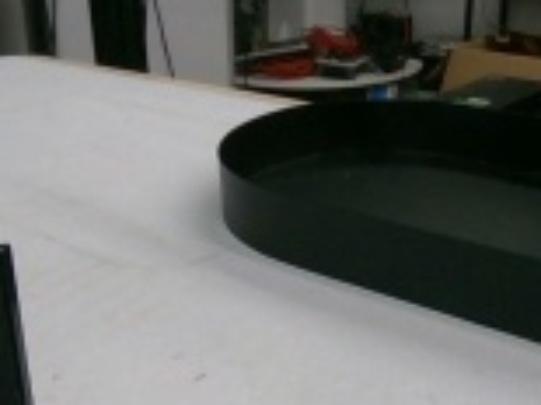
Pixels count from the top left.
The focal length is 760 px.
the surface at [280, 12] observed depth ... 2897 mm
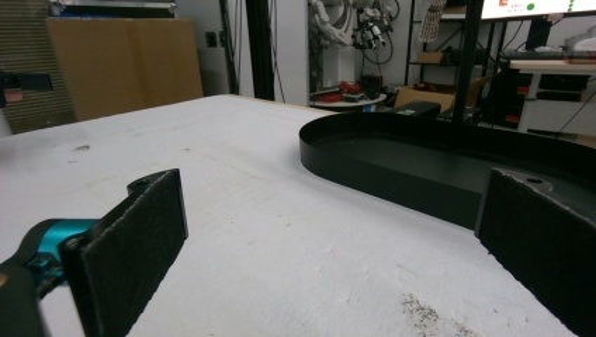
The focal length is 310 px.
the surface at [142, 89] observed depth ... 1794 mm
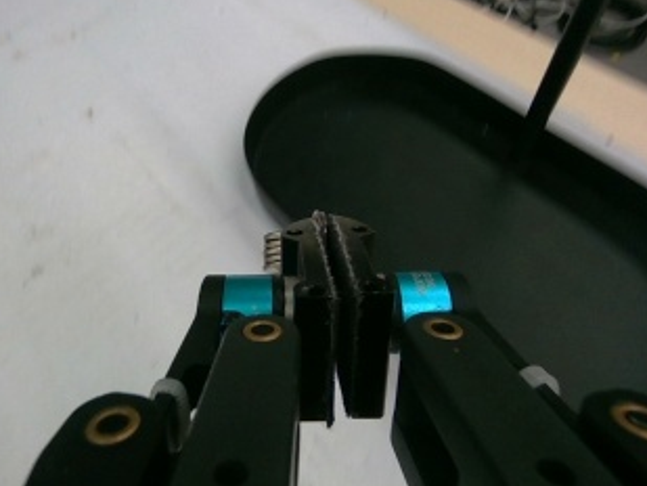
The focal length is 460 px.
the surface at [21, 122] observed depth ... 353 mm
